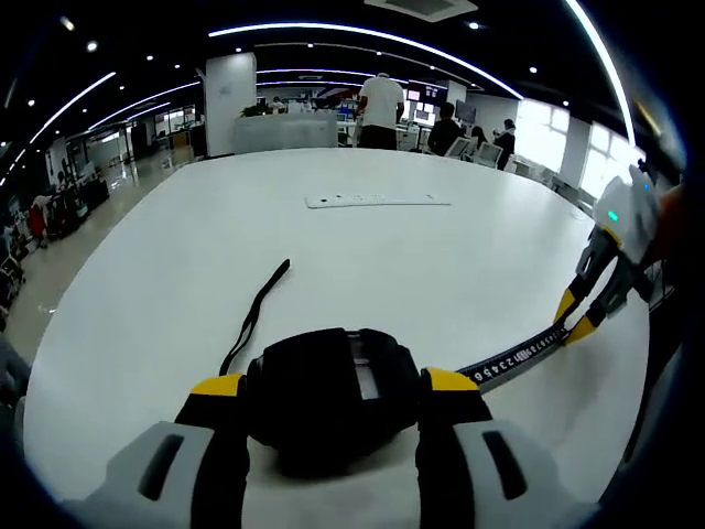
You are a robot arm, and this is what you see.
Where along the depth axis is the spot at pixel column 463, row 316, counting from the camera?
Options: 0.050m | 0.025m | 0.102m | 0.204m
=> 0.204m
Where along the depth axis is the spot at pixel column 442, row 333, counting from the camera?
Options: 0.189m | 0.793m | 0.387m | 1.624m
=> 0.189m
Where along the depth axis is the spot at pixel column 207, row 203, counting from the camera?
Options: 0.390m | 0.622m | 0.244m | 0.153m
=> 0.390m
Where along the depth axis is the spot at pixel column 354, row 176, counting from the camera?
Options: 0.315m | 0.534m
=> 0.534m
